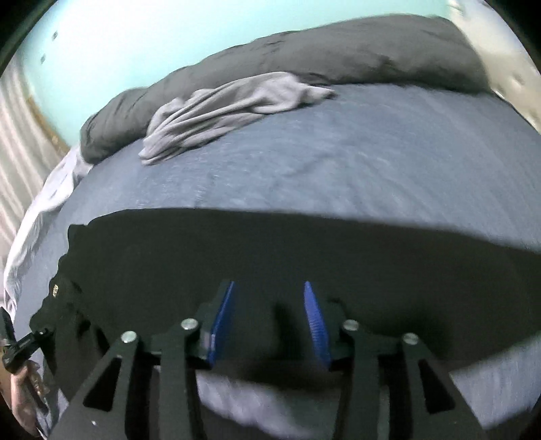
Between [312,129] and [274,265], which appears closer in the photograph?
[274,265]

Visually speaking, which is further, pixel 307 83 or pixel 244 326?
pixel 307 83

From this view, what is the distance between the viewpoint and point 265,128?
0.40 metres

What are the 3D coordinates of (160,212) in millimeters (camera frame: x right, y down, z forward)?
(-169, -32, 289)

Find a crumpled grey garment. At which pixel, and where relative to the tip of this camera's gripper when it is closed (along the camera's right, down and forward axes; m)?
(230, 105), offset (-0.097, -0.342, 0.293)

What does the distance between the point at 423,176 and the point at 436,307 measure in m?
0.18

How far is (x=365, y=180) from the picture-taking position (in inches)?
9.56

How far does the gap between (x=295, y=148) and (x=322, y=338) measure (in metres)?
0.31

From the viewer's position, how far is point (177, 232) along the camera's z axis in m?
0.25

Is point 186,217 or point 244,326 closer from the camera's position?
point 244,326

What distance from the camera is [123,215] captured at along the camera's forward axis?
0.32 metres

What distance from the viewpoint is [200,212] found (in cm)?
26.1

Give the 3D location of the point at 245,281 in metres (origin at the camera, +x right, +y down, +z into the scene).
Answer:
(-0.023, 0.044, 0.186)

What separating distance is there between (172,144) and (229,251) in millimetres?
355

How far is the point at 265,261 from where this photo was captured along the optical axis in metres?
0.19

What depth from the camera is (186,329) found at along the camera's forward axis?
0.242 ft

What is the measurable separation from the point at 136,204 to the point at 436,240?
0.49 m

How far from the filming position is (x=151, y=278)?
8.35 inches
